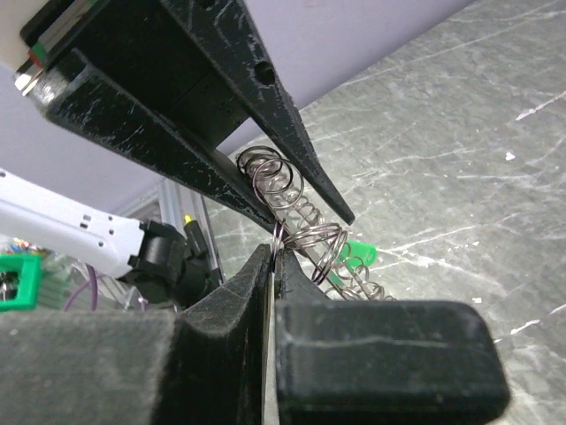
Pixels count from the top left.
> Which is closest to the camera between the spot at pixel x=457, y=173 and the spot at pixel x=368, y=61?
spot at pixel x=457, y=173
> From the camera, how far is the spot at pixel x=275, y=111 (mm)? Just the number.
132
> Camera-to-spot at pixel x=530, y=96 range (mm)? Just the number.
493
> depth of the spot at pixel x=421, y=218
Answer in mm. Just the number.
463
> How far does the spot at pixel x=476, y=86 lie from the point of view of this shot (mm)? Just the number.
541
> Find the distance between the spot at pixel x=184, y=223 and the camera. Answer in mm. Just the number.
641
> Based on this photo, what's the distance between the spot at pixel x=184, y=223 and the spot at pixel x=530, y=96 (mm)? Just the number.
590
